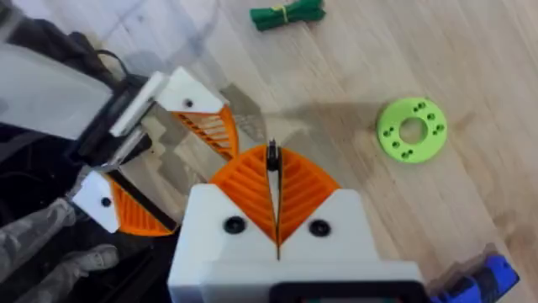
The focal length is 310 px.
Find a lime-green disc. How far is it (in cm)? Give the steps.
Location: (406, 108)
Edges: (377, 130), (446, 130)
Size in the image = 446 - 377 = 69 px
True size: about 9.0 cm
Depth = focal length * true size / size in the image = 310 * 9.0 / 69 = 40.4 cm
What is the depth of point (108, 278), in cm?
154.3
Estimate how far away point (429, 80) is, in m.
0.420
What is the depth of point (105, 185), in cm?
29.9
